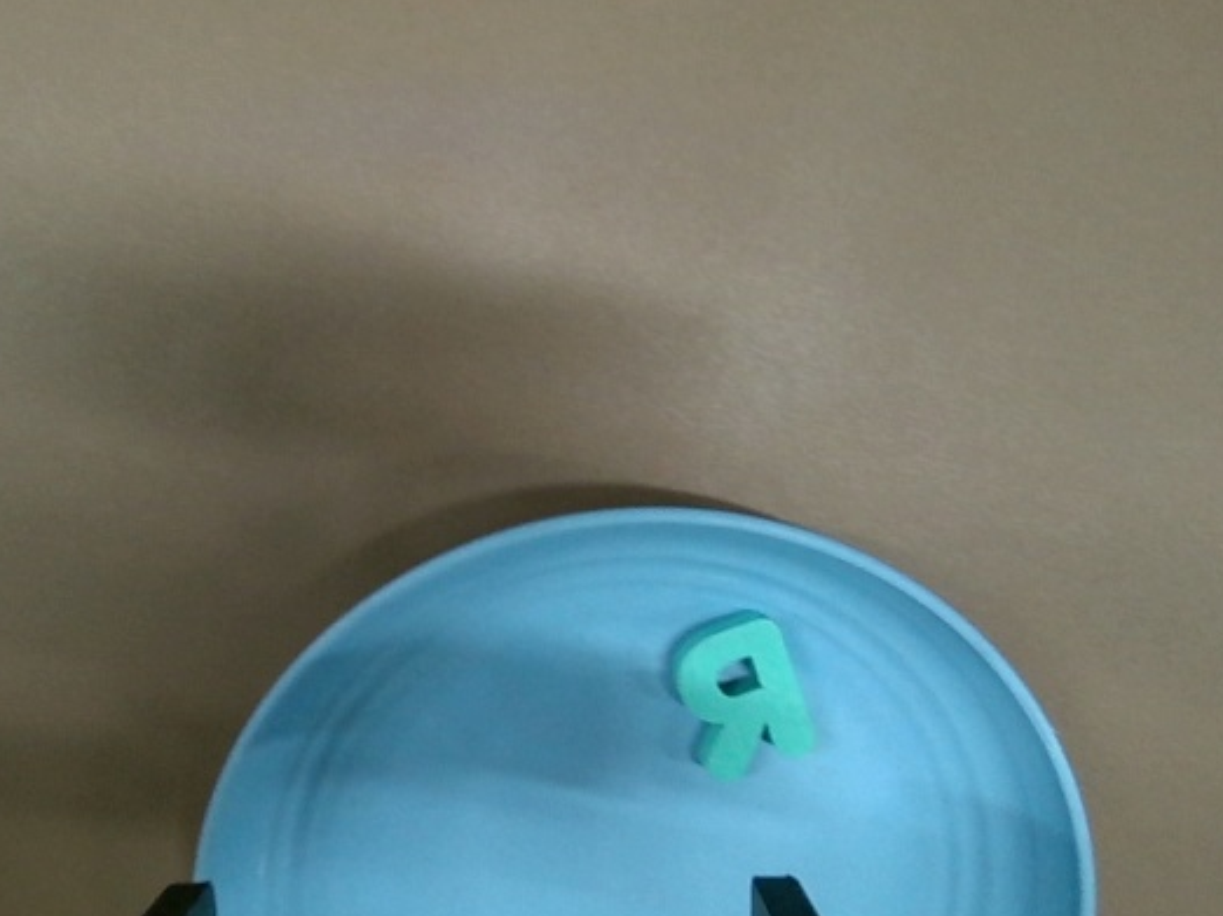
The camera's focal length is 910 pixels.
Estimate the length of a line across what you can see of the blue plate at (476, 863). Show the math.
Actual span ≈ 18.4 cm
Edges: (209, 814), (1083, 814)
Span in pixels = 1083 − 209 = 874 px
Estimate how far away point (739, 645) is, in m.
0.197
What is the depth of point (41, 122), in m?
0.185
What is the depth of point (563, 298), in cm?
19.3
